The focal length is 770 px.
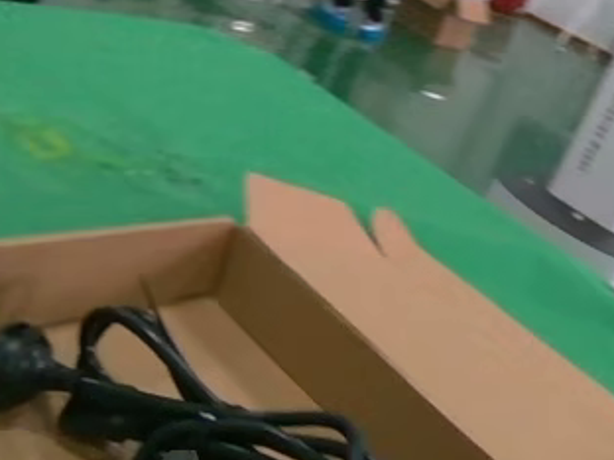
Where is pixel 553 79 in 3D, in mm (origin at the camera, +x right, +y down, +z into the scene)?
(1885, -1146, 5650)

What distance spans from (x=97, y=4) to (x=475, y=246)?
11.274ft

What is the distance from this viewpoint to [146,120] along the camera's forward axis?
689 millimetres

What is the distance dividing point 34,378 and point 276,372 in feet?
0.467

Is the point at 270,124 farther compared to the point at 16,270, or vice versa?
the point at 270,124

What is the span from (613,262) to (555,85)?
3.632 metres

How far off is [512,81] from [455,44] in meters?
0.700

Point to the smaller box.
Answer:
(370,345)

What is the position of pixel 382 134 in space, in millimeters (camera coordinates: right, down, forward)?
(87, -110, 877)

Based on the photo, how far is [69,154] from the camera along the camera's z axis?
0.590 meters

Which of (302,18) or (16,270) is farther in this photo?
(302,18)

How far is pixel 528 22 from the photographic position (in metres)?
6.449

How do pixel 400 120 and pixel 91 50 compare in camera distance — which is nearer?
pixel 91 50

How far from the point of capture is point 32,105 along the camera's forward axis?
0.638m

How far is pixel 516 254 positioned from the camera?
2.341ft

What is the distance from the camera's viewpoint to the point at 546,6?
672.3 centimetres

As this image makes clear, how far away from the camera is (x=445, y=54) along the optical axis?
528.7 centimetres

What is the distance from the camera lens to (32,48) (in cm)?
73.8
